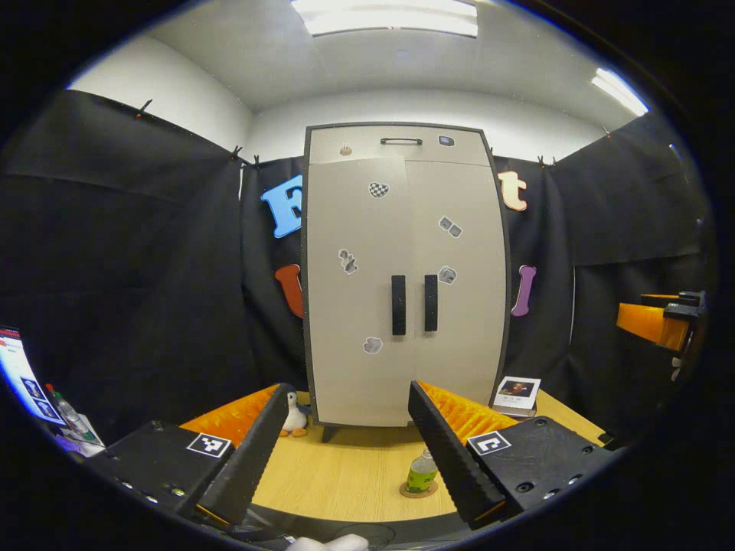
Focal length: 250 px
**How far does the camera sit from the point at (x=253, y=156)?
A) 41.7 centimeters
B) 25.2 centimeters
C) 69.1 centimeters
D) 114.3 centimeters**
D

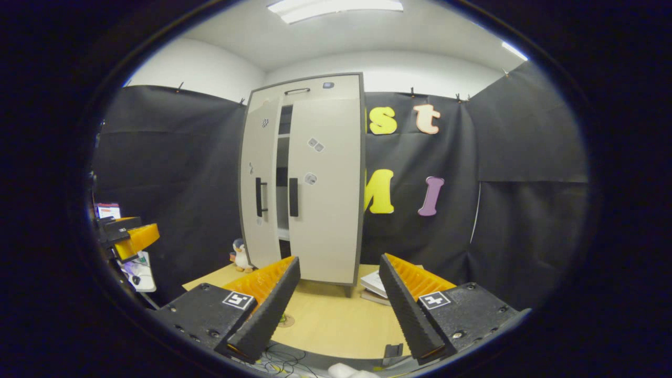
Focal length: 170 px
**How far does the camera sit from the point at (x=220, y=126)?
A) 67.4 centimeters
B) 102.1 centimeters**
B

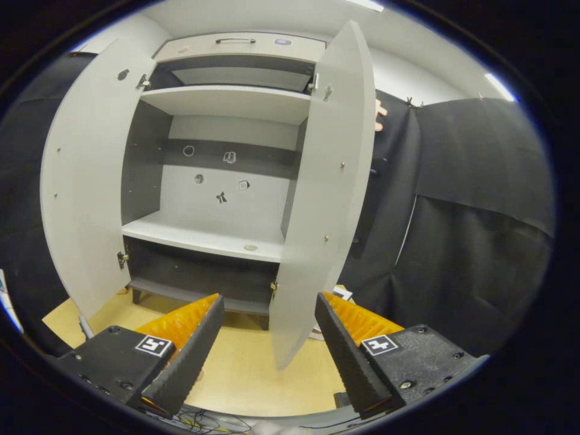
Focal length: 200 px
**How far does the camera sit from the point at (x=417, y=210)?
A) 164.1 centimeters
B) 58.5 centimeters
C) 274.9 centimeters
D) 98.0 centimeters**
D

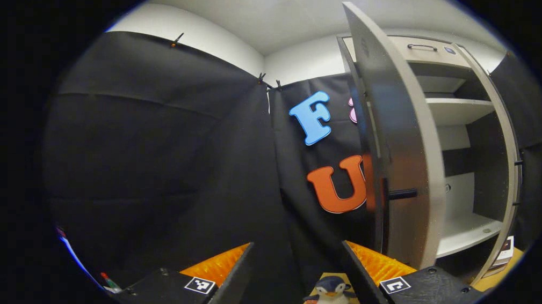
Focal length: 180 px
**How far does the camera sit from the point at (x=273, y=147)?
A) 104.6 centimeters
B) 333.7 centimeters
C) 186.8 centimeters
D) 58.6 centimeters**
A

